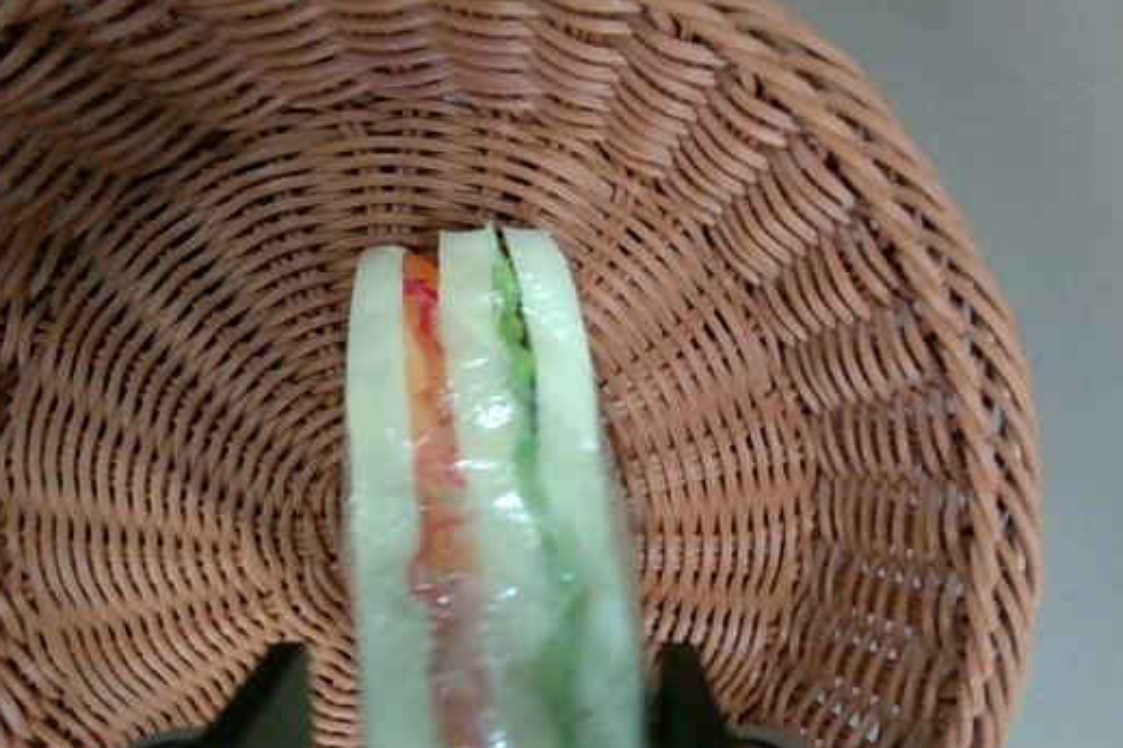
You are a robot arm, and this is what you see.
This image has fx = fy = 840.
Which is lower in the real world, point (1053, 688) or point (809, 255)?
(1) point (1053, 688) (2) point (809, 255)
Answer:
1
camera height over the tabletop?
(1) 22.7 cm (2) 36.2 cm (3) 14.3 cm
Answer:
1
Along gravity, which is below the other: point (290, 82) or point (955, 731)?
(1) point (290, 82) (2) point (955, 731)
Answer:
1
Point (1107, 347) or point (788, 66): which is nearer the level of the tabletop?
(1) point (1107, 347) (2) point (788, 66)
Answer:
1
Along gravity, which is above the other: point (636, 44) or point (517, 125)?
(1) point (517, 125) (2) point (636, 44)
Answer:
2
